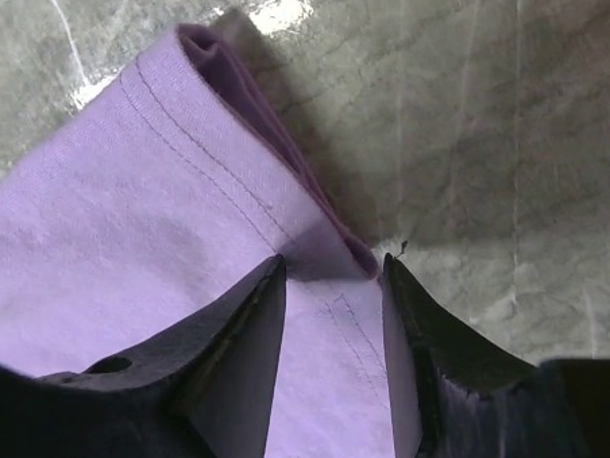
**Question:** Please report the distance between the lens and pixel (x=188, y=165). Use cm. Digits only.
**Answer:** 14.4

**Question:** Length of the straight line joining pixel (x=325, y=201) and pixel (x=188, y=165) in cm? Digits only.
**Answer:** 3.9

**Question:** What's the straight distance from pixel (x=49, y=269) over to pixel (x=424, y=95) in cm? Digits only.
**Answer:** 13.2

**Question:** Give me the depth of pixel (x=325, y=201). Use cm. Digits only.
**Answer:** 15.4

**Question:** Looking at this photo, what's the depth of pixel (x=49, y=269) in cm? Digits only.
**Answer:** 18.1

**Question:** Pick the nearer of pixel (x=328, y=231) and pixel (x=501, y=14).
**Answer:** pixel (x=501, y=14)

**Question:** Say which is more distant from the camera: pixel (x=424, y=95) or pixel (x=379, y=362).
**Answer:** pixel (x=379, y=362)

